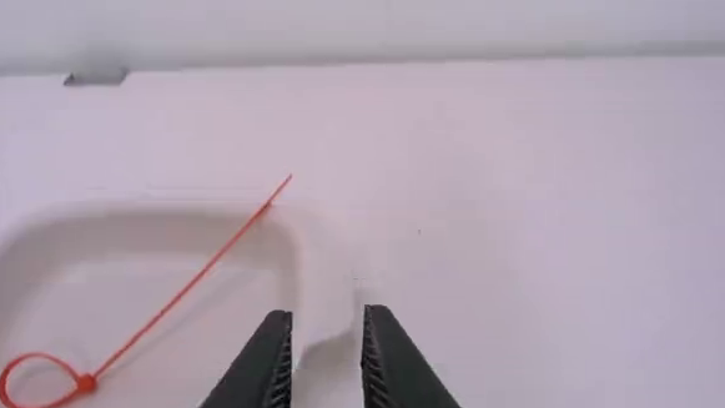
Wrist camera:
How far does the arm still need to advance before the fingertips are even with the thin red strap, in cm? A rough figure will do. 11
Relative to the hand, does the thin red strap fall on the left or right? left
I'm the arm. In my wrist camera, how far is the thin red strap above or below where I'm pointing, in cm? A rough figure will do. down: 15
